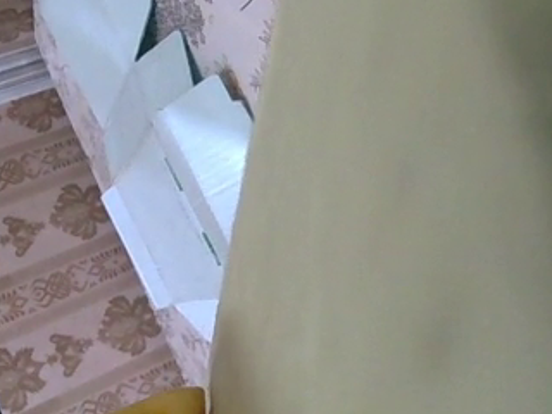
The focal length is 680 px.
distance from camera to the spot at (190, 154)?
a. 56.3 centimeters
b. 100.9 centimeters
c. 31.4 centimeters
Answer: c. 31.4 centimeters
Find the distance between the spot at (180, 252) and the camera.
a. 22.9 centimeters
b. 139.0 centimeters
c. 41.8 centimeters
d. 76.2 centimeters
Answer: c. 41.8 centimeters
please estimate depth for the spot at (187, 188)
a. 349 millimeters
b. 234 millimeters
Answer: a. 349 millimeters
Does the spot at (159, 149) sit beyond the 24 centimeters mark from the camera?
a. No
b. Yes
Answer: b. Yes
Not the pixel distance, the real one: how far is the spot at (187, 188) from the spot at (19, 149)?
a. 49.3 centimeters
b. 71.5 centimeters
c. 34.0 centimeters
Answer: a. 49.3 centimeters
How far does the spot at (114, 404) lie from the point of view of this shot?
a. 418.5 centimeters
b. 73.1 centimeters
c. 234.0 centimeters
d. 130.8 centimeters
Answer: b. 73.1 centimeters
